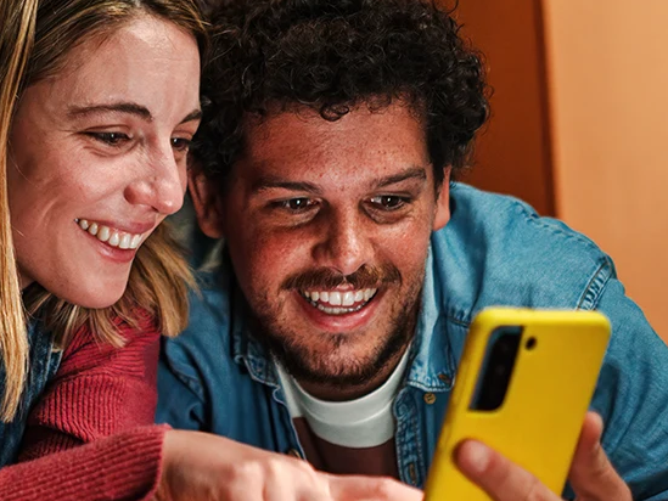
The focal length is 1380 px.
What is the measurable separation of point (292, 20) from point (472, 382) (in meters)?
0.71

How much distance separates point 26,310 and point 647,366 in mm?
539

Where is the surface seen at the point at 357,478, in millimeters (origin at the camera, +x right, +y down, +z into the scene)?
(13, 131, 804)

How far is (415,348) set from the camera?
53.8 inches

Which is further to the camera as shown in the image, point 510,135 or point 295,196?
point 510,135

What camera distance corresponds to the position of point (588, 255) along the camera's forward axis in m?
1.39

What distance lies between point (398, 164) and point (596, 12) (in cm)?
185

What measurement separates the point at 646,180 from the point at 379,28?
1.80 meters

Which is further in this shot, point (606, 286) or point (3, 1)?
point (606, 286)

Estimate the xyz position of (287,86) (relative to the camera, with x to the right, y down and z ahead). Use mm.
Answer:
(-44, -155, 1320)

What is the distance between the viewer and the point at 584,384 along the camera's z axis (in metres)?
0.82

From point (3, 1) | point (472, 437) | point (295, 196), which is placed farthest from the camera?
point (295, 196)

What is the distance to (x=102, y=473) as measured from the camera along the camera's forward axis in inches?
30.1

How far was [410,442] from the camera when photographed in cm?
136

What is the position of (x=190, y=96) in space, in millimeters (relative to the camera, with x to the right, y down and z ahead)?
(-120, -129, 1151)

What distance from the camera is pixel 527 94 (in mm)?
3001

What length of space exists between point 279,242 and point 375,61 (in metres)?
0.20

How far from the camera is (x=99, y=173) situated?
109cm

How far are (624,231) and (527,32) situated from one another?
47 cm

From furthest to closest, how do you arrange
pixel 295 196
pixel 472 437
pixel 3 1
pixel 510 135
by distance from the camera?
1. pixel 510 135
2. pixel 295 196
3. pixel 3 1
4. pixel 472 437

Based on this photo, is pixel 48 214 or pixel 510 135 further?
pixel 510 135

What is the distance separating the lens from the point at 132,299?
123 centimetres

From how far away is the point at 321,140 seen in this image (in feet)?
4.26
